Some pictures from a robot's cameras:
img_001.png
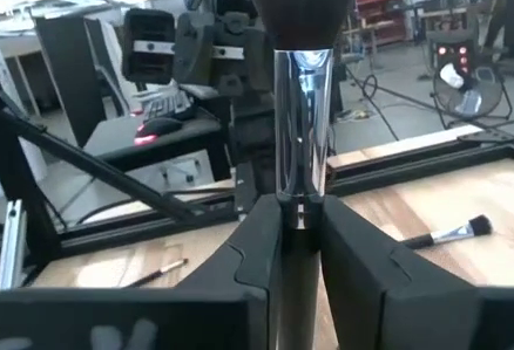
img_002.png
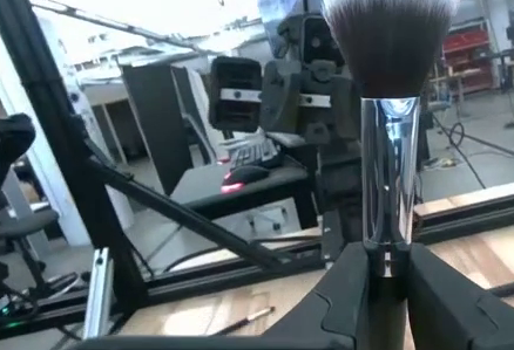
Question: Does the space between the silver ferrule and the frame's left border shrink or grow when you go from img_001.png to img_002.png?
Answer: grow

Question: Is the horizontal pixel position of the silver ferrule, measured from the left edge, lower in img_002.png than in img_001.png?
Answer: no

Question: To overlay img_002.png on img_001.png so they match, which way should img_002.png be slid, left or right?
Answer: left

